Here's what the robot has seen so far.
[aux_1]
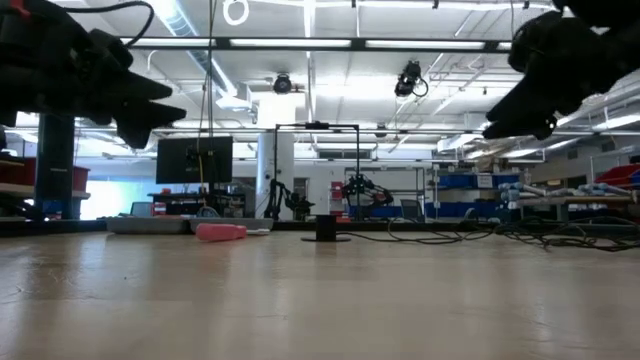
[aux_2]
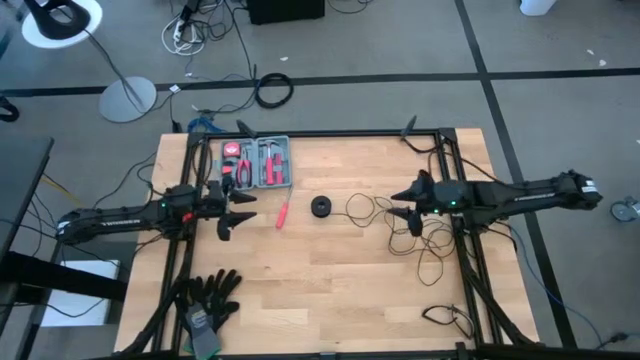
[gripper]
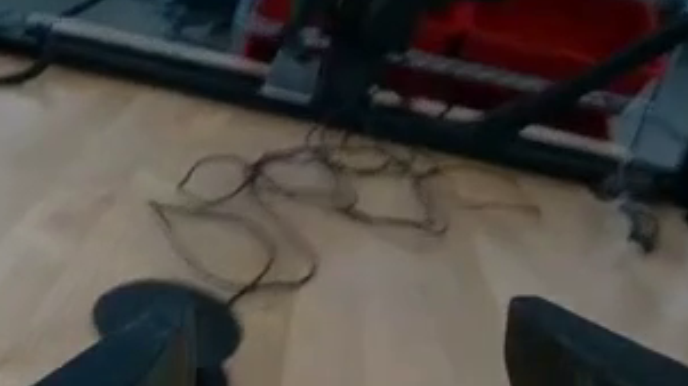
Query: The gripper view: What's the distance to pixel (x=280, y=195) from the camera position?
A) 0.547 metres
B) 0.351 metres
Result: A)
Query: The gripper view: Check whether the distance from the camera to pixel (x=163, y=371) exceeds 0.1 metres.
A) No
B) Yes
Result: A)
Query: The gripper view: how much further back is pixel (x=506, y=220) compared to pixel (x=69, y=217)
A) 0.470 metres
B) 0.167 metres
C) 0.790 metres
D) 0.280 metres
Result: B)
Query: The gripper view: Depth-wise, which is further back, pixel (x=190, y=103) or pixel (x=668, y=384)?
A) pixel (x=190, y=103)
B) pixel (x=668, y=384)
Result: A)
